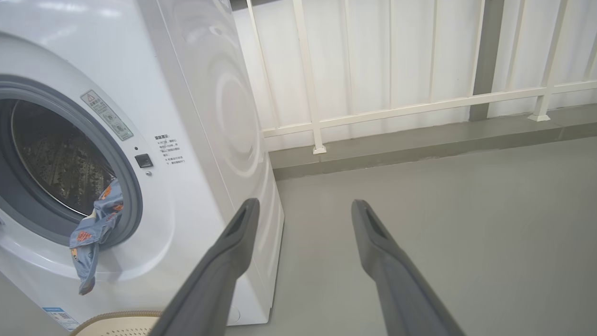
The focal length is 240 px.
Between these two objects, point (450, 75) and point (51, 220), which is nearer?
point (51, 220)

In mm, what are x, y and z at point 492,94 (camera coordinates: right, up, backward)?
(1002, 380, -1207)

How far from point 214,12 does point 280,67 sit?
2.416 ft

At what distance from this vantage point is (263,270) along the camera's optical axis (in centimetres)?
57.4

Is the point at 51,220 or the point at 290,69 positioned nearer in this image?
the point at 51,220

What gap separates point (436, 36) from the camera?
1.135m

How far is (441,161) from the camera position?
116.7 cm

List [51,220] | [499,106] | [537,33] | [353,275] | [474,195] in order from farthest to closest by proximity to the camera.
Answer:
[499,106] > [537,33] > [474,195] > [353,275] > [51,220]

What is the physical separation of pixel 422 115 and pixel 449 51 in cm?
33.4

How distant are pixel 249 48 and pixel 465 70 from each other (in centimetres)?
109.4

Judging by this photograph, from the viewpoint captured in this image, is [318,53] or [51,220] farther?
[318,53]

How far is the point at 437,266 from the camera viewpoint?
62.2 centimetres

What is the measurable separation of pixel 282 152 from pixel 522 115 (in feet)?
4.539

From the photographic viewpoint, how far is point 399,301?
0.063 metres

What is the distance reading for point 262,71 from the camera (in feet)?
4.049

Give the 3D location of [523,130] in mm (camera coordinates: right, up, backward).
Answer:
(1122, 190, -1144)

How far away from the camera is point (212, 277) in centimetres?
6.5

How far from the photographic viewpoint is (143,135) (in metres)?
0.343

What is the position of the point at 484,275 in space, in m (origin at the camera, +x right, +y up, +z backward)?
(0.478, -0.276, -0.568)

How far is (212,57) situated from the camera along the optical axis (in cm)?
47.3

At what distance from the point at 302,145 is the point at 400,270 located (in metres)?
1.409

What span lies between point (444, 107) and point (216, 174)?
128.6cm

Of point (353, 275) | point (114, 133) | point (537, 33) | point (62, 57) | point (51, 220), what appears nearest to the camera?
point (62, 57)
